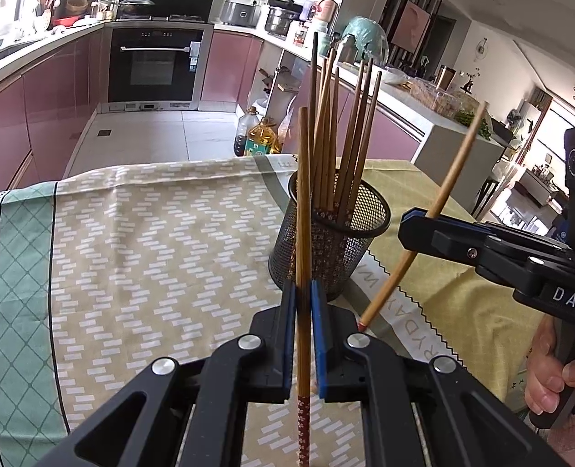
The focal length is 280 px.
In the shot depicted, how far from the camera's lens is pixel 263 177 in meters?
0.371

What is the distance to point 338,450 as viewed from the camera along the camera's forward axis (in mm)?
159

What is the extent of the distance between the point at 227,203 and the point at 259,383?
0.274 meters

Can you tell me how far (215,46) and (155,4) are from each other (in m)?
0.724

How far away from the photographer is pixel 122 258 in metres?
0.229

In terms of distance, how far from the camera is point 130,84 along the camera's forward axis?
69.07 inches

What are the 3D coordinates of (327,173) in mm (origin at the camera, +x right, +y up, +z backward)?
(35, 53, -243)

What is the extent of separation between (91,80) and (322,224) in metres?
2.233

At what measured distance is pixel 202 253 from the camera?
0.264m

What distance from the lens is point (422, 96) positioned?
89.0 cm

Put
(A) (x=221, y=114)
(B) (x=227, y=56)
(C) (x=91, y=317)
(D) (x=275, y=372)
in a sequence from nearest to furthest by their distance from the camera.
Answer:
(D) (x=275, y=372) < (C) (x=91, y=317) < (B) (x=227, y=56) < (A) (x=221, y=114)

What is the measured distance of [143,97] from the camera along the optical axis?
189.7cm

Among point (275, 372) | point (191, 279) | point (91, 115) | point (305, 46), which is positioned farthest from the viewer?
point (91, 115)

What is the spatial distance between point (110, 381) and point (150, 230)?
0.158 meters

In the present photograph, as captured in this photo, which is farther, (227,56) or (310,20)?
(227,56)

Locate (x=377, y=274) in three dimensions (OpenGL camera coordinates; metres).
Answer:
(0.102, -0.047, -0.305)

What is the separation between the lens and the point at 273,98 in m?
1.659

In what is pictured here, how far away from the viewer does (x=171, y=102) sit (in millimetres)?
2033

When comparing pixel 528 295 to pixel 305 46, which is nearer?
pixel 528 295

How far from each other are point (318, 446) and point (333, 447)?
0.037 feet

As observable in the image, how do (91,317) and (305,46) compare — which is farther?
(305,46)

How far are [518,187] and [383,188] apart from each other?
4.732 meters

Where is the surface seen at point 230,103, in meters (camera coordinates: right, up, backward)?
(-0.518, 1.145, -2.269)
